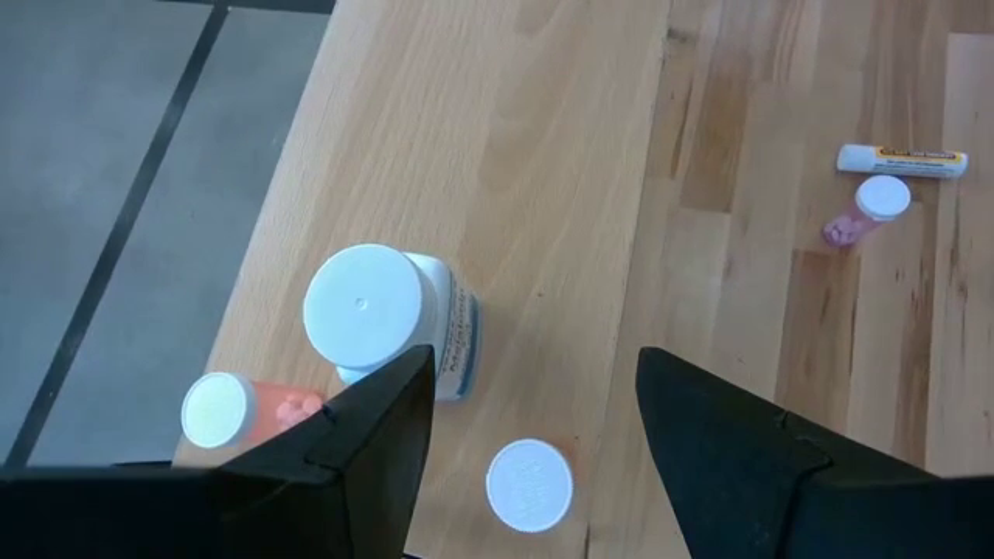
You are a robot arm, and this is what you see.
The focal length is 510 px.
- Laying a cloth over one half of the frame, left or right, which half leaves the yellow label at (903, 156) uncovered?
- Left
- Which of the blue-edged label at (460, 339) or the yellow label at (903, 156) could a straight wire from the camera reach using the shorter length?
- The blue-edged label
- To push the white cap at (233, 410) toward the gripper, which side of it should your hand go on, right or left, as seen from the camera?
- Left
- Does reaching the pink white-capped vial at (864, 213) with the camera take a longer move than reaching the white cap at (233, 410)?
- Yes
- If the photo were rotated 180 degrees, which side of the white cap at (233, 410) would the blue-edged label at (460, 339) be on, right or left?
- Left
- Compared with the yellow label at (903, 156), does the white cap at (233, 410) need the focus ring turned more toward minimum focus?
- Yes
